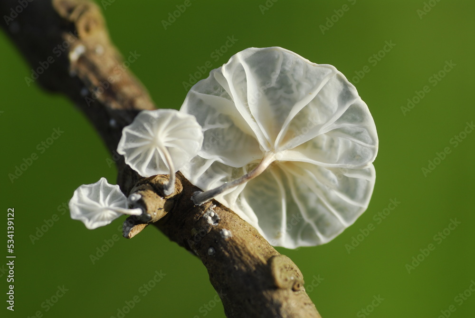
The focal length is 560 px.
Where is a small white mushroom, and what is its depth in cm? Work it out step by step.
Location: (284, 145)
Endpoints: (220, 68), (348, 225)
Size in pixels = √((348 − 220)² + (225 − 68)²) = 203 px
Real size ≈ 1.7 cm
Depth = focal length × real size / size in pixels = 560 × 1.7 / 203 = 4.7 cm
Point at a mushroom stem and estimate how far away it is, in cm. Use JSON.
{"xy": [235, 182], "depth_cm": 4.5}
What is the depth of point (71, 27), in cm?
5.9
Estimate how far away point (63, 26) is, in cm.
5.9
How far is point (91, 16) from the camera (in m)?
0.059
